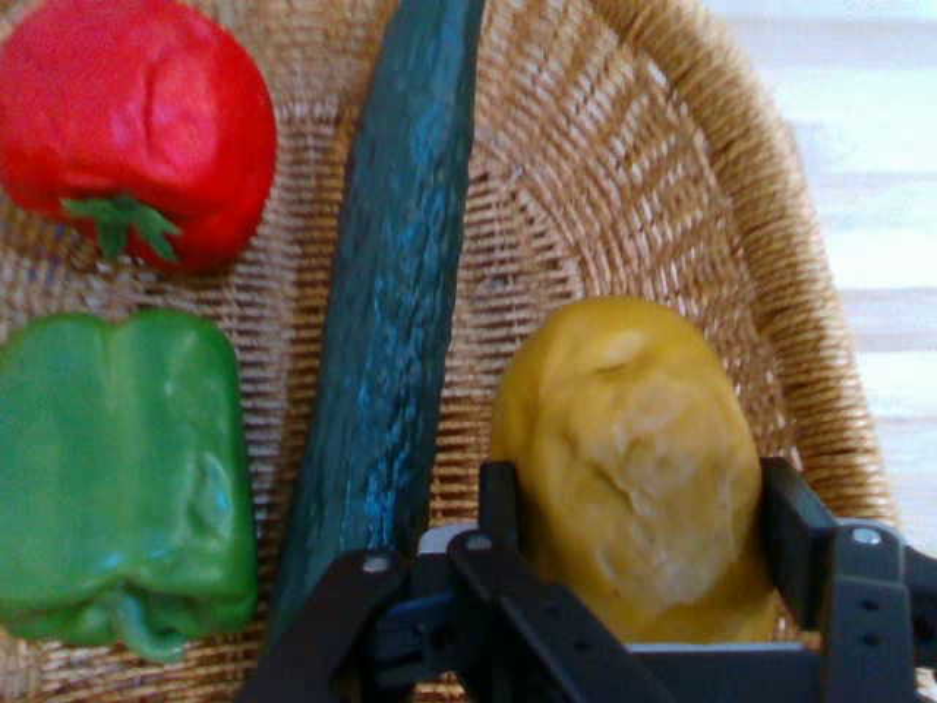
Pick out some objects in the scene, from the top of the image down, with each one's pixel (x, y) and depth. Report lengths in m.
- red tomato: [145, 126]; 0.236 m
- brown wicker basket: [630, 147]; 0.296 m
- green cucumber: [366, 466]; 0.226 m
- green bell pepper: [126, 517]; 0.201 m

